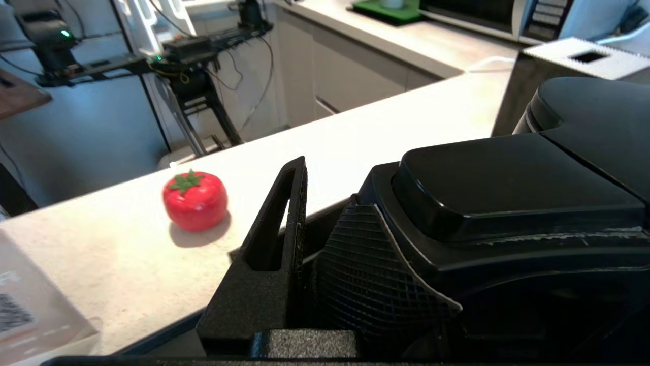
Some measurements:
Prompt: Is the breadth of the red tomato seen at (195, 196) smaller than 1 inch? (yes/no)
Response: No

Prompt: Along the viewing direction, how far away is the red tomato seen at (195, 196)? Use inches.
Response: About 15.7 inches

